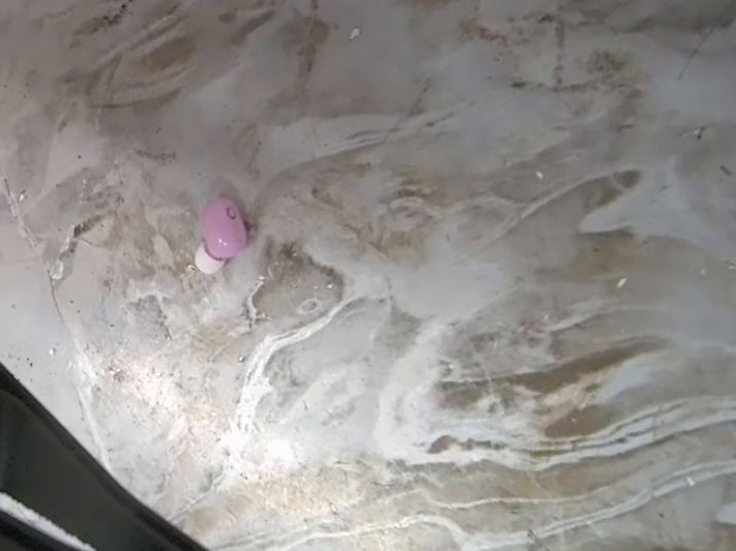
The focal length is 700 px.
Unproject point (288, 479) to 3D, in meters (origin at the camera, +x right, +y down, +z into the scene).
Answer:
(-0.033, 0.077, 0.278)

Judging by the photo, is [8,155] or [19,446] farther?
[8,155]

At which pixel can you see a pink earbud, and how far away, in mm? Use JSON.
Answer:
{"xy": [222, 228], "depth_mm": 261}

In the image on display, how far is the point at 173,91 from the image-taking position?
273mm

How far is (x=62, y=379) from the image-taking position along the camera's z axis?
0.292 meters

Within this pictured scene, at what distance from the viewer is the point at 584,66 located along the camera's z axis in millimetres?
253

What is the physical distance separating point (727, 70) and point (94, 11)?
0.216m

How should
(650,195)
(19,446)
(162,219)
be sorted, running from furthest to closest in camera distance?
(162,219), (650,195), (19,446)

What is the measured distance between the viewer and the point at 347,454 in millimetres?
274

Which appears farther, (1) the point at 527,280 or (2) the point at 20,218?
(2) the point at 20,218

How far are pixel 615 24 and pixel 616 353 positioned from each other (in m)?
0.095

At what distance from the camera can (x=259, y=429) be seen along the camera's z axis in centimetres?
27.9

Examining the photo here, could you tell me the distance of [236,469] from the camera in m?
0.282

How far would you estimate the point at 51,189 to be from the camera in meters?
0.286

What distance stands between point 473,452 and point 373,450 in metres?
0.034

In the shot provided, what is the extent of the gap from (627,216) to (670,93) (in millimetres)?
35

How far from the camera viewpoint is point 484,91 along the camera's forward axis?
0.845 ft

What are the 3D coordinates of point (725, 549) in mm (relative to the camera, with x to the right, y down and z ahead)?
(105, 82, 258)
